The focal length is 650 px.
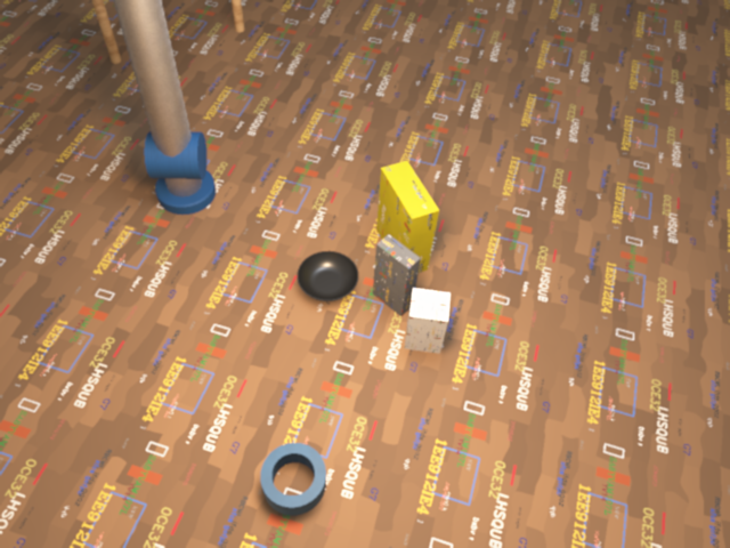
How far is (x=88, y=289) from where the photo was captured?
4.683ft

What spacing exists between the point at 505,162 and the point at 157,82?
0.887 metres

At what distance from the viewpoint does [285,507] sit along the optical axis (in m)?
1.125

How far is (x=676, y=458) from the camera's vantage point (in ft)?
4.099

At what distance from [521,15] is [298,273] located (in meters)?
1.260

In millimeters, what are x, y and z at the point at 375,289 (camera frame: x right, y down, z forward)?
(24, 34, 1423)

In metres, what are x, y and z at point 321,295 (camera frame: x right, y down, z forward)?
(-0.096, 0.046, 1.435)

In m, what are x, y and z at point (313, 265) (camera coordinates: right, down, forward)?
(-0.117, -0.019, 1.472)

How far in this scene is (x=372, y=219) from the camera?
1.576 metres

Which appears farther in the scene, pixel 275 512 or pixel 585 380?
pixel 585 380

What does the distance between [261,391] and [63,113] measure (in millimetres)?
1009

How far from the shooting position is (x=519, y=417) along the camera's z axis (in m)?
1.287

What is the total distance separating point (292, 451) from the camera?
1180mm

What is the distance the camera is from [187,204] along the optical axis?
1537 mm

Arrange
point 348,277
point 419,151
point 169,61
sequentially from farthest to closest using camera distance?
point 419,151 → point 348,277 → point 169,61

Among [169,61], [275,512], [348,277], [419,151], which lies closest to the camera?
[275,512]

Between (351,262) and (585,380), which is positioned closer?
(585,380)

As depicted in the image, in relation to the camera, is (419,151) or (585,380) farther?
(419,151)

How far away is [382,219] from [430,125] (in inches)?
17.03

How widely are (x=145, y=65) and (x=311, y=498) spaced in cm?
86.6

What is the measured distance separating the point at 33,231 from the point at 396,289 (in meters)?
0.859

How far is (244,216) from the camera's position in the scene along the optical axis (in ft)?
5.143

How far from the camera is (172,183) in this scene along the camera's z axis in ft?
4.975
